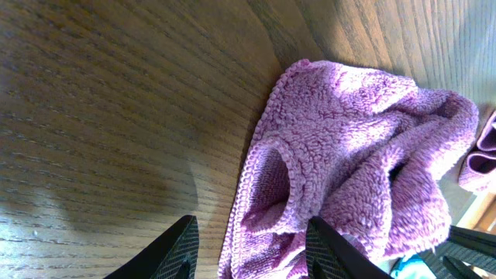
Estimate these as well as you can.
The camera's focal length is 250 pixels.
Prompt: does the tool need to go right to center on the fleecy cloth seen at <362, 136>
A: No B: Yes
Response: B

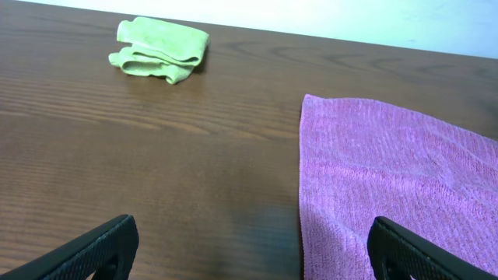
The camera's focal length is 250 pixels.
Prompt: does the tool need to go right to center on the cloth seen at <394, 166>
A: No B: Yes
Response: B

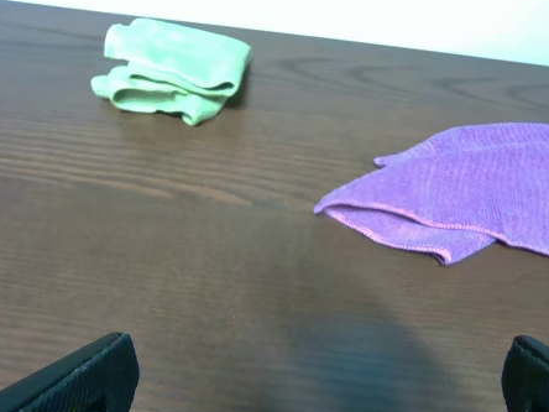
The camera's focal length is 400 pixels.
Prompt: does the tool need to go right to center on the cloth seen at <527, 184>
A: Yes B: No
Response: A

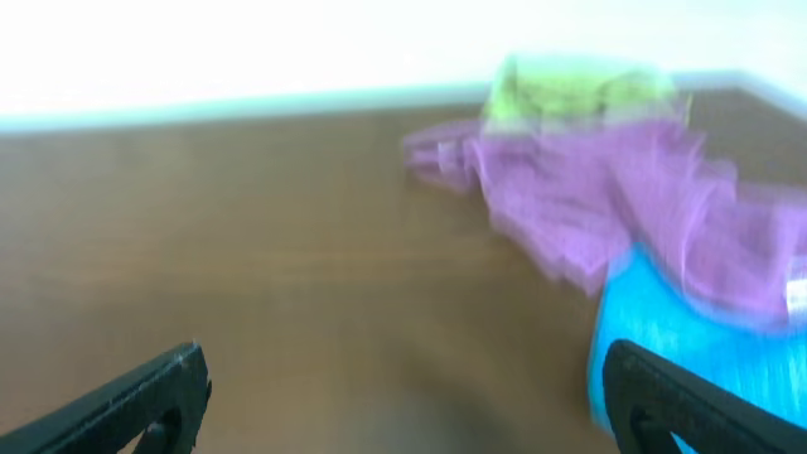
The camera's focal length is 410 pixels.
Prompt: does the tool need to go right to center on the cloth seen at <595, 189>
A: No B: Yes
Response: B

